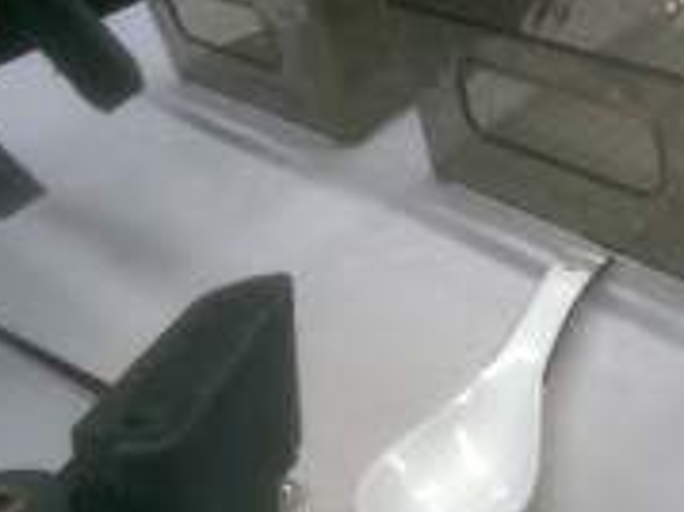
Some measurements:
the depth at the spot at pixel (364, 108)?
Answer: ~0.372 metres.
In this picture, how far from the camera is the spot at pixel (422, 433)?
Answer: ~0.228 metres.
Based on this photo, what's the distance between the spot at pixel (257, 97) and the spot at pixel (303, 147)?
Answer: ~0.044 metres.
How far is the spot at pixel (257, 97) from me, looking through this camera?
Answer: ~0.413 metres.
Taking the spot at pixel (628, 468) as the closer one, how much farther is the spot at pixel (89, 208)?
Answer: ~0.176 metres.
